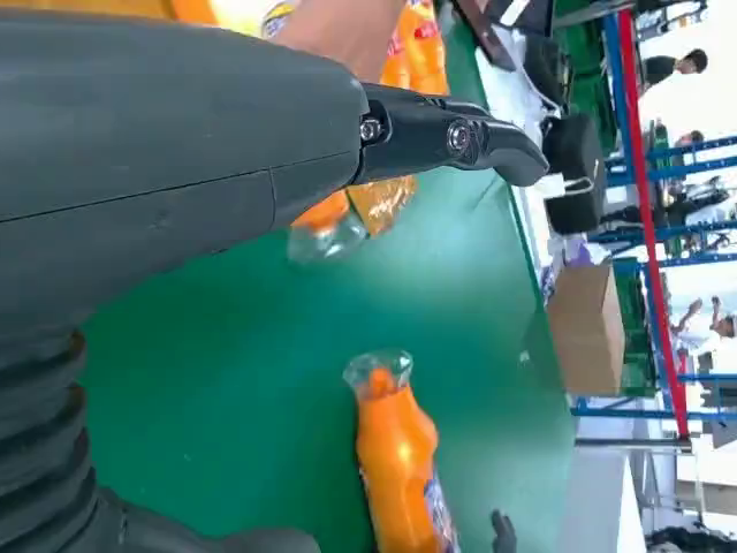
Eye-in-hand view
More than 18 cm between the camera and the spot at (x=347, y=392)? yes
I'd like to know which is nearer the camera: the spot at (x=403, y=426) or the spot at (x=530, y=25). spot at (x=403, y=426)
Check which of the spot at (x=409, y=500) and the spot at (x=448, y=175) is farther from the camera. spot at (x=448, y=175)
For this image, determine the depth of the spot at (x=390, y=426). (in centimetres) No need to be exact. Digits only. 40
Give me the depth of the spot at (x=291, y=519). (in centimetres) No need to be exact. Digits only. 37
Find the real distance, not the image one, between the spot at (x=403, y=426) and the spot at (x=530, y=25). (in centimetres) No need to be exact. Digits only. 64
